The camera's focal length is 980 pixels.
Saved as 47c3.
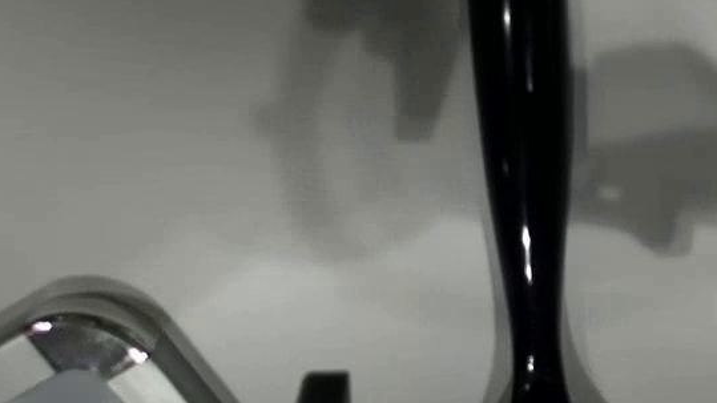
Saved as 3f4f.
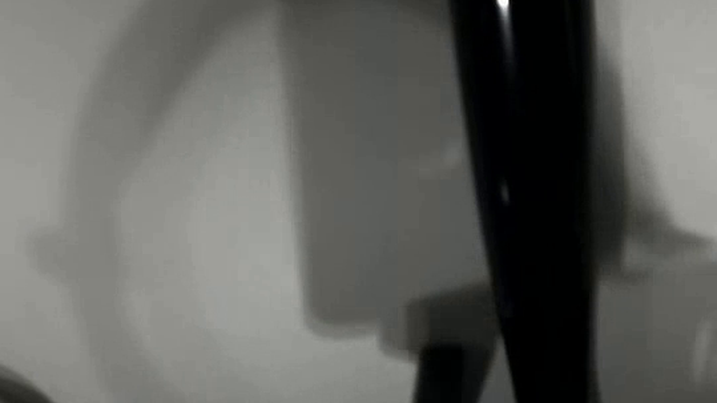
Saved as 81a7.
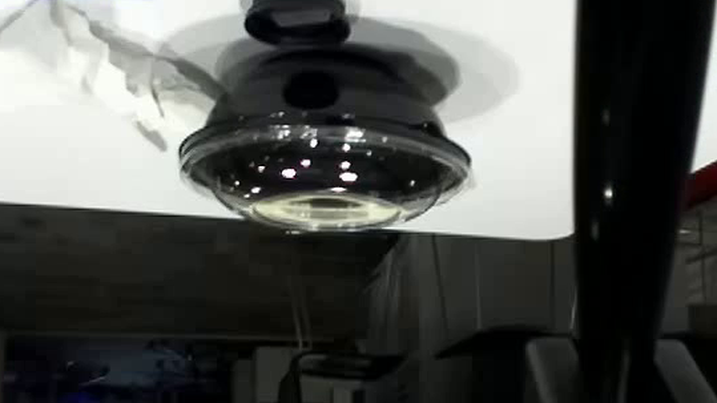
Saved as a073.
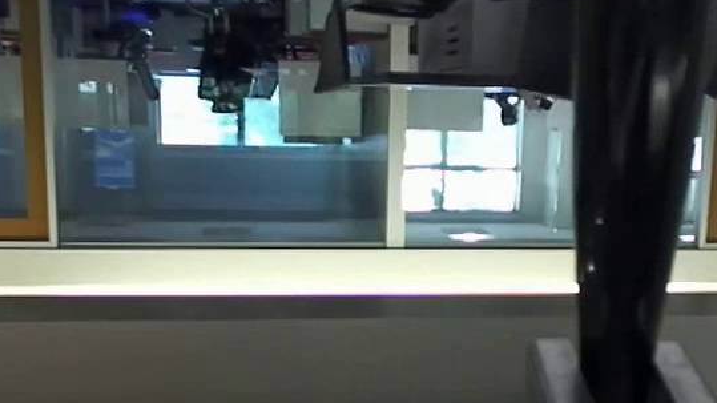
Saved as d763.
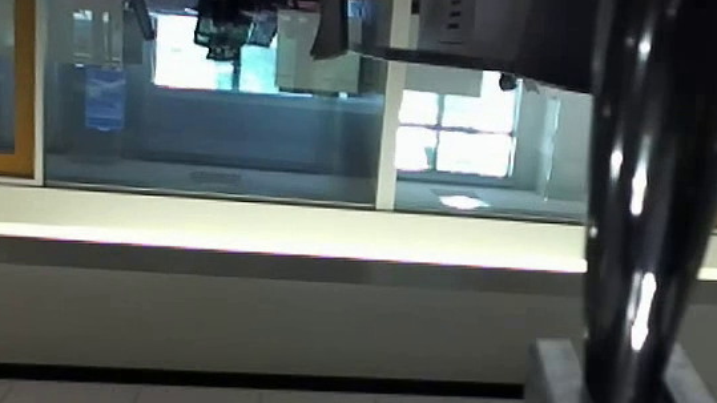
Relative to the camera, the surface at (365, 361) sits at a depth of 497.5 centimeters.
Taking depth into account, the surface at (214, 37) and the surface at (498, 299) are 255.8 centimeters apart.
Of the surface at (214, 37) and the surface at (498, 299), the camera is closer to the surface at (498, 299).
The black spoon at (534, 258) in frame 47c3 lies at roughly 22.3 centimeters from the camera.
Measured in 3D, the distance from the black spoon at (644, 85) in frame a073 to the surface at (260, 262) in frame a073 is 582.0 centimeters.
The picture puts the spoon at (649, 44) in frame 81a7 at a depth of 12.4 centimeters.
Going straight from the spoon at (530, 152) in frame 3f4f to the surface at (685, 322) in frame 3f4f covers 4.7 centimeters.
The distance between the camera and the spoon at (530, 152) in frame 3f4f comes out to 14.4 centimeters.
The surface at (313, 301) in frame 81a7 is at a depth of 558.2 centimeters.
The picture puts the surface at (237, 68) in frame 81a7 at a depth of 86.7 centimeters.
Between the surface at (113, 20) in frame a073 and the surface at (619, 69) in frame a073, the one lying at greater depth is the surface at (113, 20) in frame a073.
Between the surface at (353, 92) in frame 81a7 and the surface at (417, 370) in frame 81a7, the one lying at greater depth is the surface at (417, 370) in frame 81a7.
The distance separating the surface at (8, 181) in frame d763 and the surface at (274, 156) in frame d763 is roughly 160.8 centimeters.
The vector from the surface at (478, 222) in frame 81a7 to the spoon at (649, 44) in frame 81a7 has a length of 126.9 centimeters.
